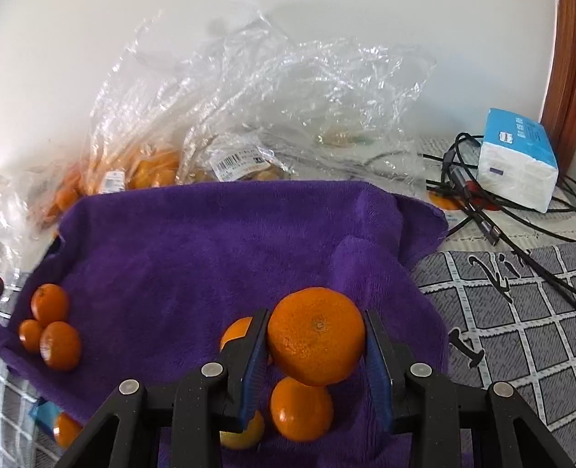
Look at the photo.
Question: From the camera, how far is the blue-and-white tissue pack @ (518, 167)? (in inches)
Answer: About 7.8 in

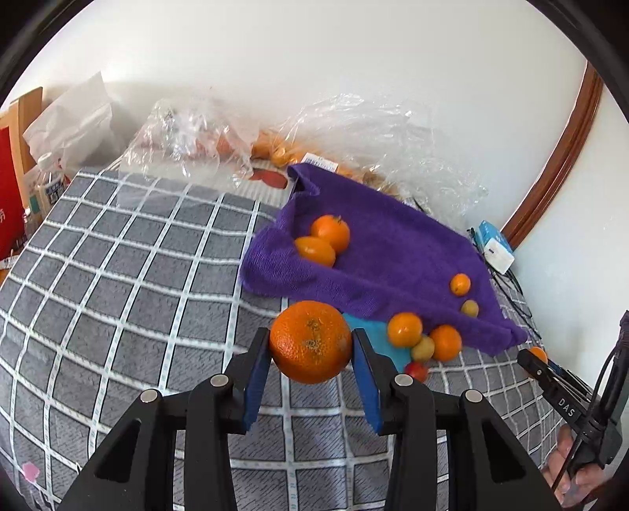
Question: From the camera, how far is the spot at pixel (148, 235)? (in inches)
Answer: About 7.5 in

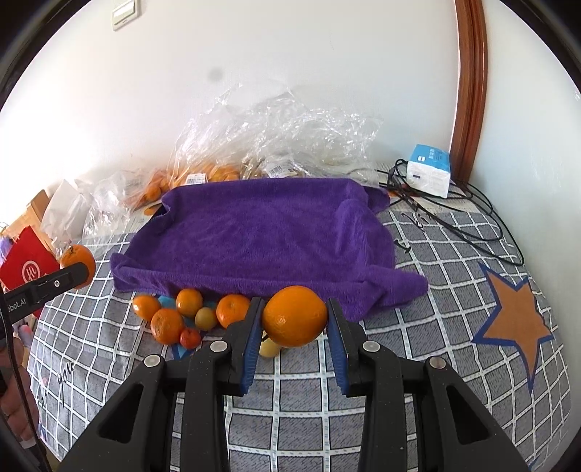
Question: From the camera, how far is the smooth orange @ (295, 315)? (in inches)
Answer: About 3.9 in

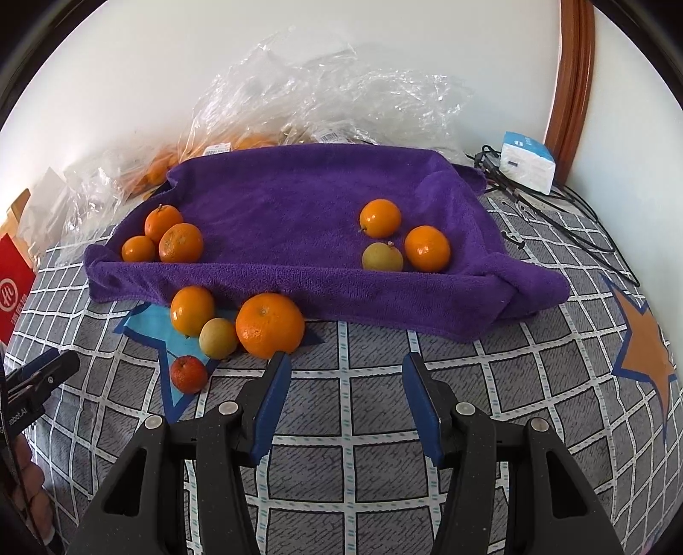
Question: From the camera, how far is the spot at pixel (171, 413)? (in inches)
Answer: About 4.7 in

